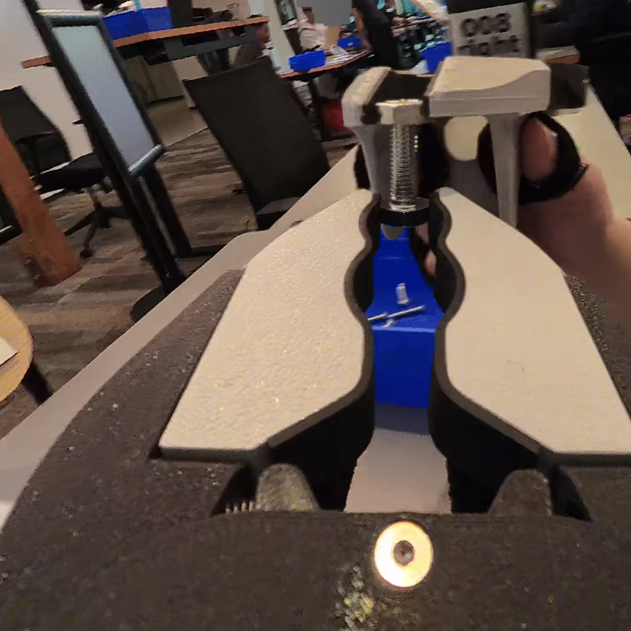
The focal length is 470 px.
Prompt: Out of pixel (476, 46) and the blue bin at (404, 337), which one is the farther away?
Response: the blue bin at (404, 337)

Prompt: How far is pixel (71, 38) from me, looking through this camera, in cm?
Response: 86.8 centimeters

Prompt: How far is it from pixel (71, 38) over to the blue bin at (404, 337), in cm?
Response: 86.6 centimeters

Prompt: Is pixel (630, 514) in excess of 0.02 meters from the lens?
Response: yes

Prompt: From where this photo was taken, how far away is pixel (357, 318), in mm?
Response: 86 millimeters

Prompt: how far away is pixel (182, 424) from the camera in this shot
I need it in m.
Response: 0.075 meters

